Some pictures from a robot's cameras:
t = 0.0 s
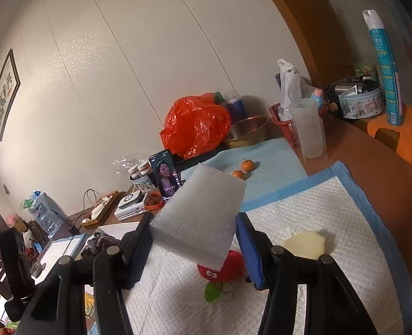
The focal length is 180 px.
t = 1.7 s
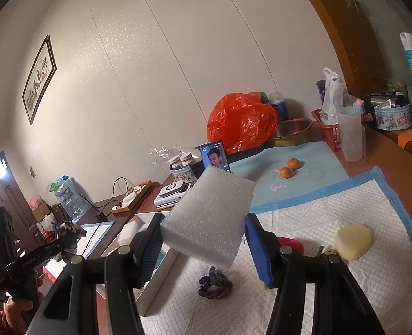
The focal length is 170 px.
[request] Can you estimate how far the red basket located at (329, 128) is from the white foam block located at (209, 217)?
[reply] About 49.0 cm.
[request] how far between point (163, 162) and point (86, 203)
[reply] About 121.6 cm.
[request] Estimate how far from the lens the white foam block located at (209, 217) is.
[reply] About 11.5 cm.
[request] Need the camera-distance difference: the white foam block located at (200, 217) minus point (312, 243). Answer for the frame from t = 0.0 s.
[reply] About -8.6 cm.
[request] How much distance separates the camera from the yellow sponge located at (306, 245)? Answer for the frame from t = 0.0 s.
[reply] About 20.5 cm.
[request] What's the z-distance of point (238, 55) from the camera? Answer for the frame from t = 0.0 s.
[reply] About 67.2 cm.
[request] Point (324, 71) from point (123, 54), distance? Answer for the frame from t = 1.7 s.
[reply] About 102.6 cm.
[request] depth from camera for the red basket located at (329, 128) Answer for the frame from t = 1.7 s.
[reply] About 40.9 cm.
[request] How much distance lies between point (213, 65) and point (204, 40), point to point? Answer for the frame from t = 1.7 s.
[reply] About 14.3 cm.
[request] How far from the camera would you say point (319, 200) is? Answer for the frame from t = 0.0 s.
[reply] About 29.1 cm.
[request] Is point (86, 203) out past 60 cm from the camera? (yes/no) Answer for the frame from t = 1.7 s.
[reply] Yes.
